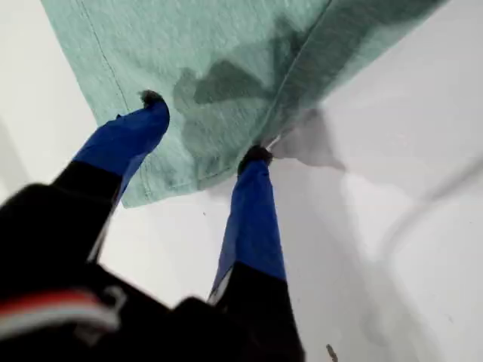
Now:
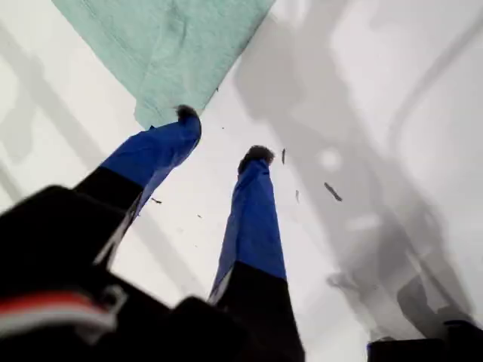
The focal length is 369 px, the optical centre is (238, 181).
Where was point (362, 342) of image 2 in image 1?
out of view
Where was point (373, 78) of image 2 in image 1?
[416, 263]
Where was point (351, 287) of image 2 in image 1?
out of view
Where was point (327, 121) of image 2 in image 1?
[337, 280]
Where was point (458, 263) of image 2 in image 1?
out of view
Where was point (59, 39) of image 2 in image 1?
out of view
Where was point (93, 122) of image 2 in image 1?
[26, 150]
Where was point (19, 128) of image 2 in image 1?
out of view
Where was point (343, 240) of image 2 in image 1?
out of view
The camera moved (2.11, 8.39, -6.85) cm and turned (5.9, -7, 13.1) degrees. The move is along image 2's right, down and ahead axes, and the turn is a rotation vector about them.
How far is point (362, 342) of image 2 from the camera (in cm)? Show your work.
In image 1: out of view, so can't triangulate
Depth ≈ 28.4 cm
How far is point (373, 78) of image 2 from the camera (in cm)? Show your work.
In image 1: (416, 263)
Lens distortion: small
With the camera's turn undone = (416, 263) rotated by (-5.9, 7, -13.1) degrees = (501, 259)
Parallax in y = 259 - 78 = 181 px
Pixels from centre = 259 - 181 = 78 px
Depth = (focal length * move down - pixels from centre * move ahead) / parallax = (369 * 8.39 - 78 * (-6.85)) / 181 = (3095.91 - (-534.3)) / 181 = 3630.21 / 181 = 20.1 cm
